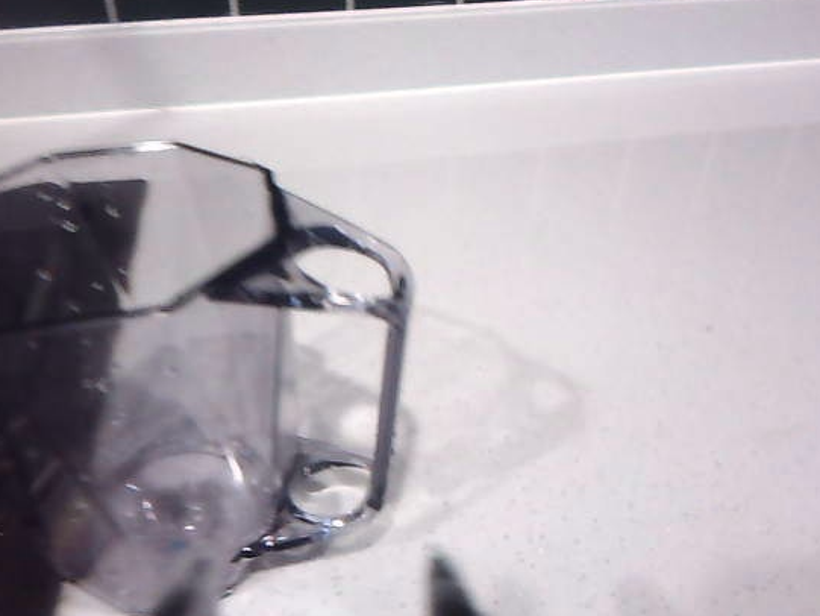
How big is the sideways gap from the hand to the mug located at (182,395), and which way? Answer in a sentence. The TCP must translate sideways to align with the mug located at (182,395), by 3.4 cm to the left.
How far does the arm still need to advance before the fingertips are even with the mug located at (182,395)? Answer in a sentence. Along the tool axis, the mug located at (182,395) sits beyond the tool tip by 4.7 cm.
